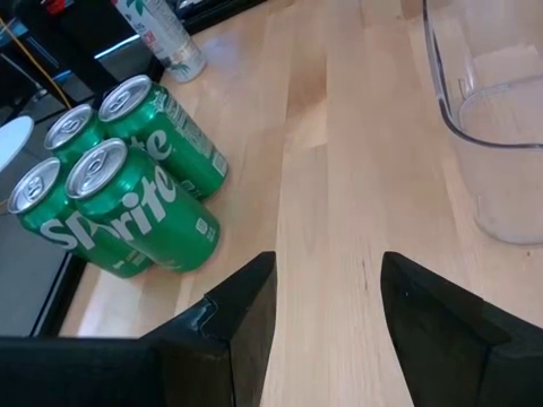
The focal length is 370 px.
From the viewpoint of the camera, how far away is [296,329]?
257 mm

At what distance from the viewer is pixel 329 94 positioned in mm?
387

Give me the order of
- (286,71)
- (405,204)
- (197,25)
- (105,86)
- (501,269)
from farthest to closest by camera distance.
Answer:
(105,86) → (197,25) → (286,71) → (405,204) → (501,269)

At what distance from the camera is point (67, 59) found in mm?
2084

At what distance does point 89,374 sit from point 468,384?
0.057 meters

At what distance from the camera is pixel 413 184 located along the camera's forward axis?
27.9cm

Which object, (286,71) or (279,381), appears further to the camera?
(286,71)

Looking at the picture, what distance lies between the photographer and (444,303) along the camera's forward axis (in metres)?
0.070

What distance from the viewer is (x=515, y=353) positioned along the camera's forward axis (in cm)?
5.2

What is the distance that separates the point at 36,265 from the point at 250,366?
2.674 meters

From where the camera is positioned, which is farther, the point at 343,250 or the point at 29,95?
the point at 29,95

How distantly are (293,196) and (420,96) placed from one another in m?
0.146

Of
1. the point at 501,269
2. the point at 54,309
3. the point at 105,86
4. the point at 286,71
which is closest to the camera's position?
the point at 501,269

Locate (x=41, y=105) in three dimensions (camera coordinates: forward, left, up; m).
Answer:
(3.764, 2.320, 0.987)

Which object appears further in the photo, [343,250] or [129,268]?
[129,268]

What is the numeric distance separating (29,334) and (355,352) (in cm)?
32.4

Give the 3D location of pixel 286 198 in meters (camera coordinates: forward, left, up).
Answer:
(0.331, -0.014, 0.005)

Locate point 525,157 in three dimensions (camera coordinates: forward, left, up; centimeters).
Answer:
(25.0, -17.9, 3.2)

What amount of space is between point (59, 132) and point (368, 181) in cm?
28.0

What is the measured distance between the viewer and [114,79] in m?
2.271

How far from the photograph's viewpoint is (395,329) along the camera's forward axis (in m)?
0.091

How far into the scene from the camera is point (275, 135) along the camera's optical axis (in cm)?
39.1

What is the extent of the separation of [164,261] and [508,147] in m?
0.286
